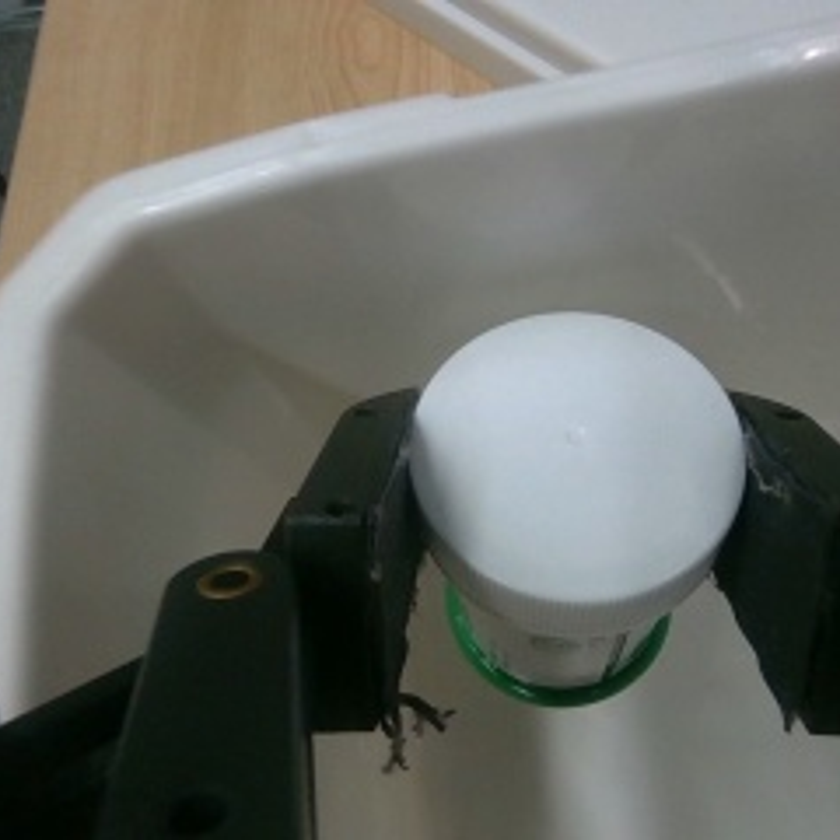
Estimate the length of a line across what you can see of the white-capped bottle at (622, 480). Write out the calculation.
Physical size ~ 3.5 cm
Opposite edges: (434, 543), (743, 440)
Apparent size = sqrt((743 - 434)**2 + (543 - 440)**2) = 326 px
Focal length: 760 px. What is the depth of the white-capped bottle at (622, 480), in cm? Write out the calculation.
Distance = focal length * physical size / apparent size = 760 * 3.5 / 326 = 8.2 cm
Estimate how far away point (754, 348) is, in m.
0.14
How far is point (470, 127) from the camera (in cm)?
8.4
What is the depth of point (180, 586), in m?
0.07
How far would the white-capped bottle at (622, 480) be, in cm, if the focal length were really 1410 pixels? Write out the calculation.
Distance = focal length * physical size / apparent size = 1410 * 3.5 / 326 = 15.1 cm
